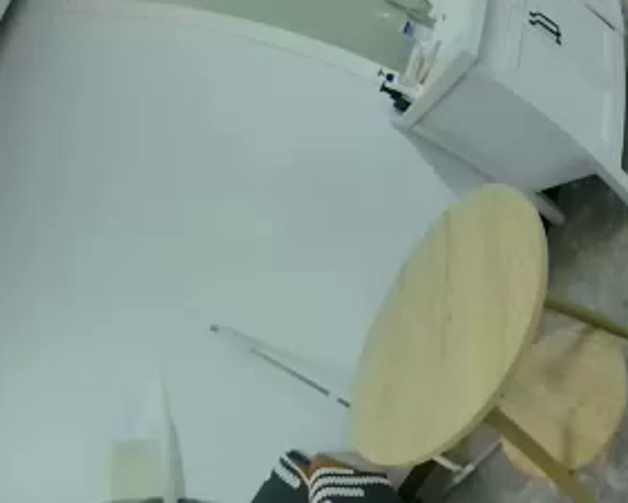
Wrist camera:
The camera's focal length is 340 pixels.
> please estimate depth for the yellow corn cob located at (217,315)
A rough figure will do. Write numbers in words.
not in this picture
> Find the depth of the spot at pixel (267,291). A rough figure will do. Write numbers in words.
one thousand one hundred ninety-five millimetres
> dist the spot at pixel (412,117) to the spot at pixel (273,186)? A rough figure will do. Write numbers in words.
five hundred eleven millimetres
> From where this photo was taken, how far away is the table located at (452,331)? A rough figure will do. Write numbers in words.
five hundred fifty-five millimetres
